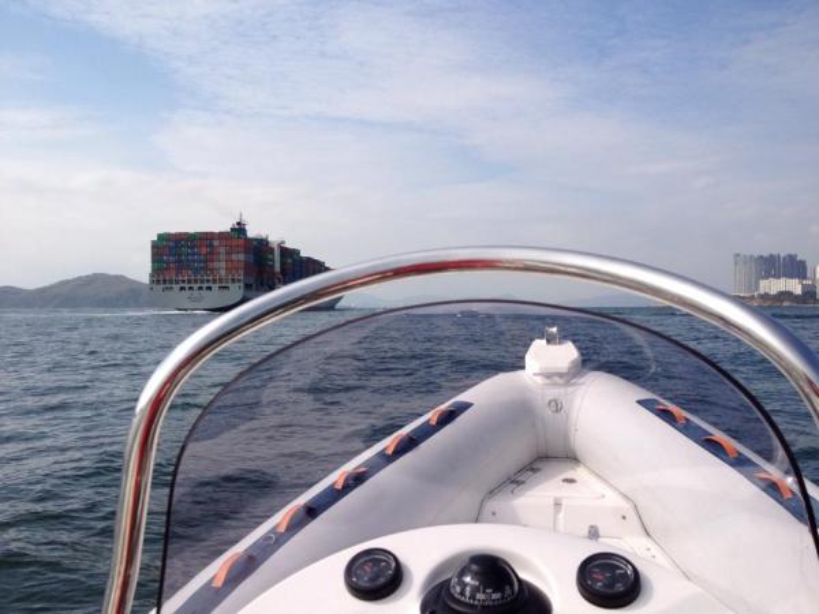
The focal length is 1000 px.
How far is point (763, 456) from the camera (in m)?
0.975
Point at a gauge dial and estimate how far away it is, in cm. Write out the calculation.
Pixel: (608, 580)
Opposite edges: (578, 572), (639, 588)
Span in the image = √((639 − 578)² + (588 − 572)²) = 63 px
Actual span ≈ 6.2 cm
Distance from the camera = focal length × actual span / span in the image = 1000 × 6.2 / 63 = 98.4 cm
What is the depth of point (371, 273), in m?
0.972
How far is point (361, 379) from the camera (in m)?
0.981
